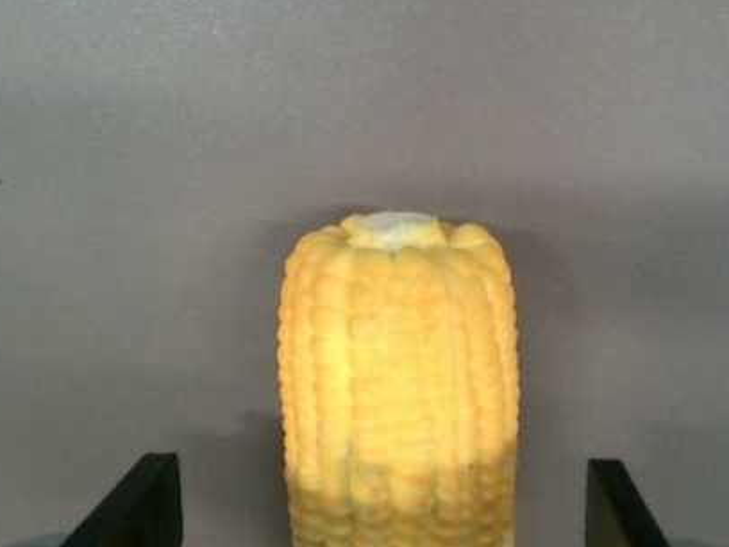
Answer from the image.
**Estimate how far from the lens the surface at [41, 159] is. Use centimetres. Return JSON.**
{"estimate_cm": 17.3}

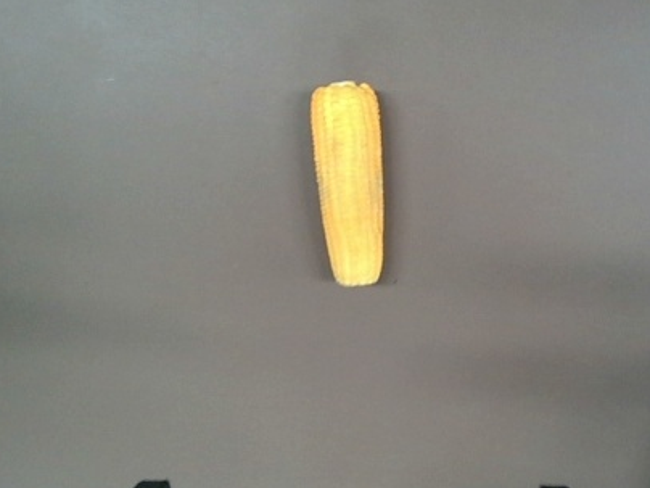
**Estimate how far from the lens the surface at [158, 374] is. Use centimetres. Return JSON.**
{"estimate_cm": 55.7}

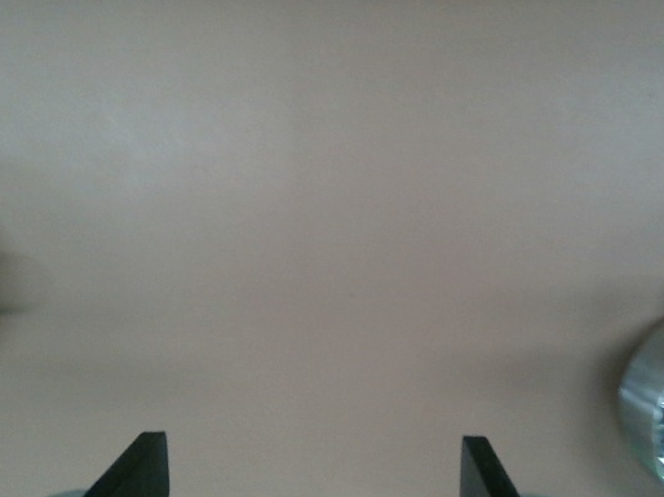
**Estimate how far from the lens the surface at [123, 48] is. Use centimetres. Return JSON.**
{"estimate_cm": 55.0}

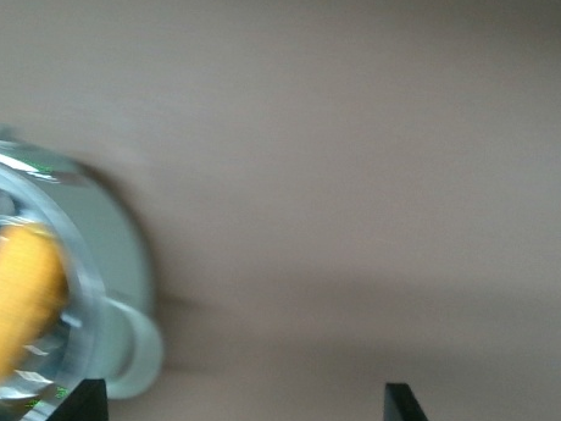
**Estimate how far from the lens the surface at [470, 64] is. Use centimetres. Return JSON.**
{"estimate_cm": 44.9}

